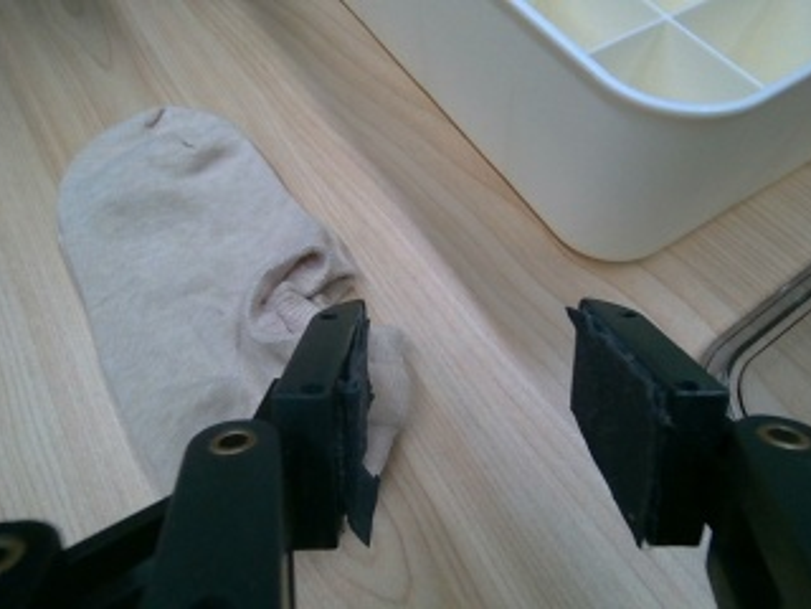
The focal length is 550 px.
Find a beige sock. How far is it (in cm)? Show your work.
Pixel: (206, 265)
Edge pixels: (98, 345), (278, 182)
Size in pixels = sqrt((278 - 98)^2 + (345 - 182)^2) = 243 px
Actual size: about 8.8 cm
Depth = focal length * actual size / size in pixels = 550 * 8.8 / 243 = 19.9 cm
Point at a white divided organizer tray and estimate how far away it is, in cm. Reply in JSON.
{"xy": [639, 107], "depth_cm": 12.9}
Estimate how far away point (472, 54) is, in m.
0.183
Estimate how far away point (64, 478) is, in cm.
16.5
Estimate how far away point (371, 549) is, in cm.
15.4
